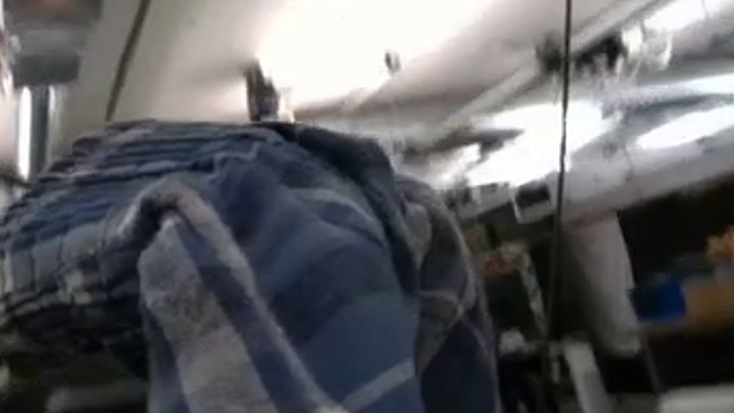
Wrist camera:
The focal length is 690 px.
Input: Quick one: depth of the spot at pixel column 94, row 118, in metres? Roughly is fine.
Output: 3.96 metres
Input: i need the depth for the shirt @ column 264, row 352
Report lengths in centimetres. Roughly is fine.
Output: 7 centimetres
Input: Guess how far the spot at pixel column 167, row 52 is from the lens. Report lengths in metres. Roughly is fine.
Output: 3.61 metres
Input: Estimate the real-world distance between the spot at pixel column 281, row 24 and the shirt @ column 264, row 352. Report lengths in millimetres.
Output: 3799 millimetres
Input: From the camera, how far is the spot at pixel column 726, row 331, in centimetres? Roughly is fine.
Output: 383 centimetres
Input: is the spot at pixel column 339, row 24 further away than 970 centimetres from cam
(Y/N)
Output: N
